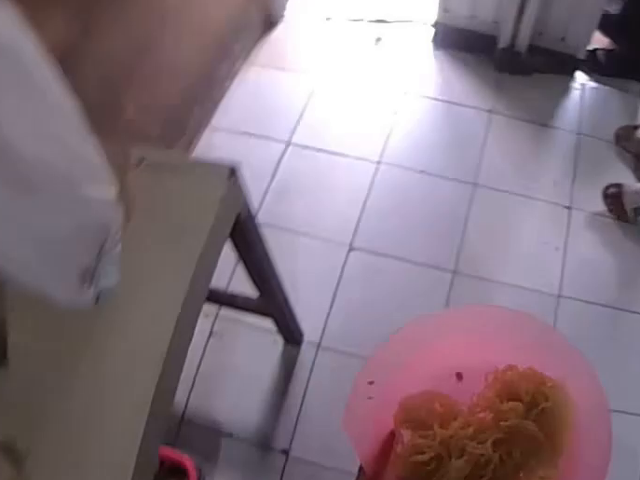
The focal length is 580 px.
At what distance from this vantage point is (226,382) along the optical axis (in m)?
1.423

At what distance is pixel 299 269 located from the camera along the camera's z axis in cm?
155.5

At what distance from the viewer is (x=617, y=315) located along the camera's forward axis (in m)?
1.389

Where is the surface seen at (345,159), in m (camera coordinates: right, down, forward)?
(0.074, -0.244, 1.734)

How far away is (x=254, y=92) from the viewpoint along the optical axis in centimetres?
193.3

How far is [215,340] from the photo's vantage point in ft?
4.908

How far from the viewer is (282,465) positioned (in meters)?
1.324

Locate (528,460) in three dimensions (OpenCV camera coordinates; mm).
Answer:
(162, 182, 419)

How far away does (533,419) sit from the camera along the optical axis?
0.432 metres

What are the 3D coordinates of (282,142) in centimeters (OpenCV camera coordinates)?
(-12.4, -30.3, 179.8)

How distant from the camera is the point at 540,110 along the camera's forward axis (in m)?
1.728

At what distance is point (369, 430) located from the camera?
0.453 m
